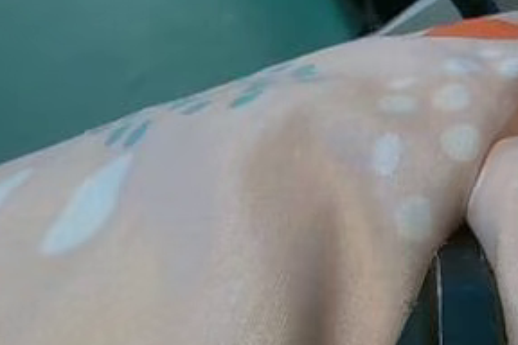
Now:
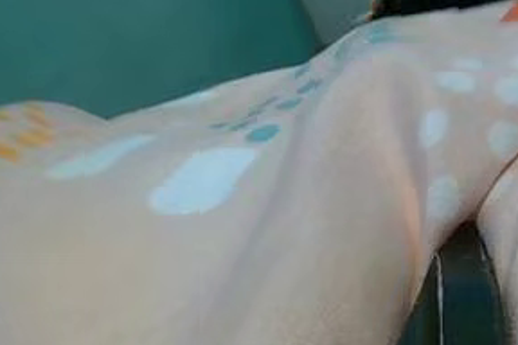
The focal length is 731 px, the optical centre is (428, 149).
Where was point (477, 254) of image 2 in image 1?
on the gripper
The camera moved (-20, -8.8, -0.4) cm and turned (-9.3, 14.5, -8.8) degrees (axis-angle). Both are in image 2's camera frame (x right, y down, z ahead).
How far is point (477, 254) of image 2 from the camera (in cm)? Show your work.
In image 1: it moves with the camera, so can't triangulate
Depth by eye ≈ 9.1 cm
